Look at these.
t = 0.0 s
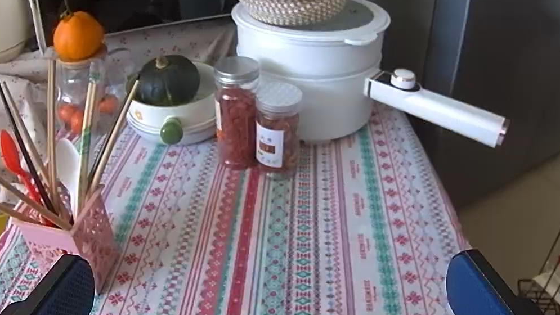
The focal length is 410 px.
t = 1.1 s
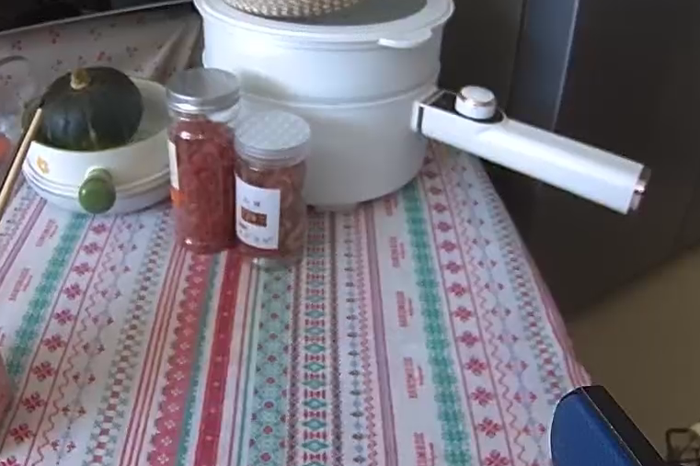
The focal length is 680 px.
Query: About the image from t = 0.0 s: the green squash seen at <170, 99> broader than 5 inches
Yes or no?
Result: No
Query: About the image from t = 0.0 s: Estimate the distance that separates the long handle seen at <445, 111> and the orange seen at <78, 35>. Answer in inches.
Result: Approximately 21.2 inches
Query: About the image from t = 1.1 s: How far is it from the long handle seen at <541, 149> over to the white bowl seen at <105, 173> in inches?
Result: Approximately 14.5 inches
